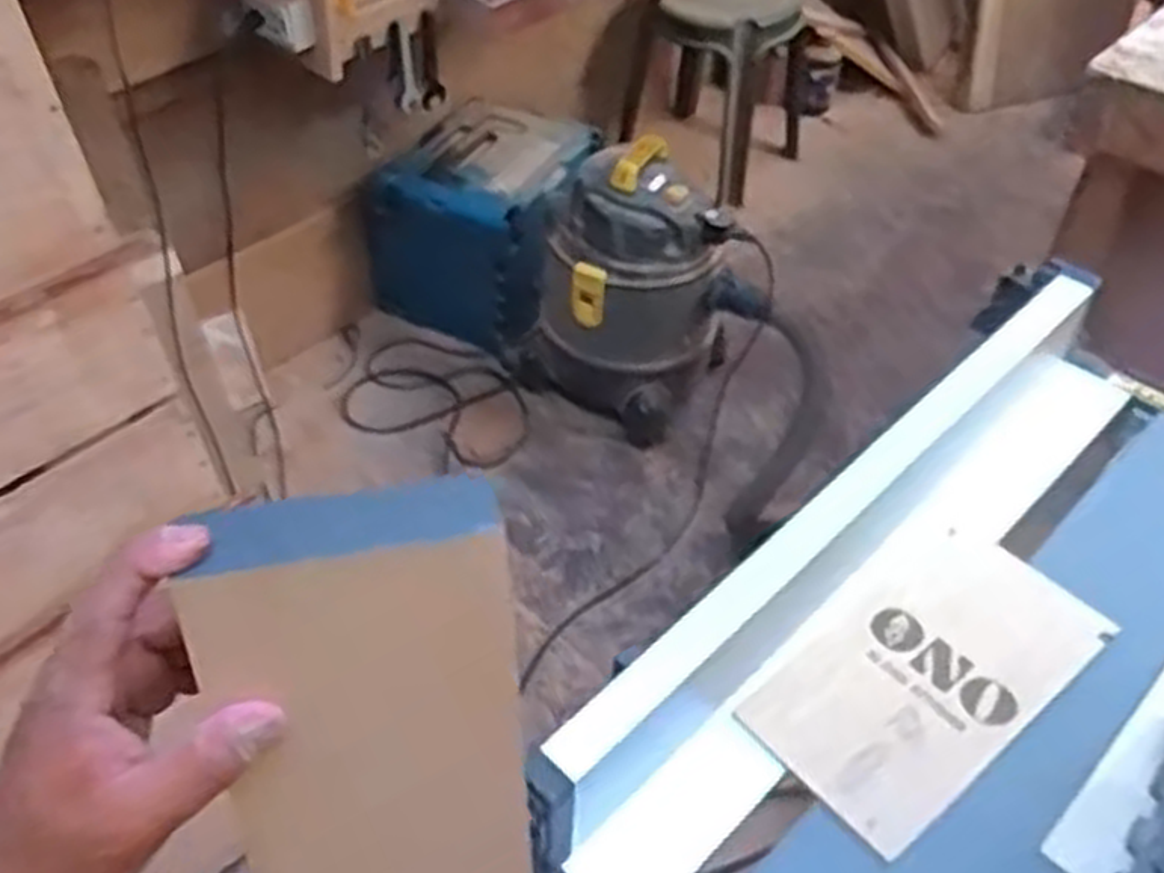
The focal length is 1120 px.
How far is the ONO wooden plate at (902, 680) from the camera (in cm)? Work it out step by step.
Endpoints: (1027, 564), (806, 789)
Physical span ≈ 19.1 cm
Span in the image = √((1027 − 806)² + (789 − 564)²) = 315 px
Distance = focal length × physical span ÷ span in the image = 1120 × 19.1 ÷ 315 = 67.9 cm
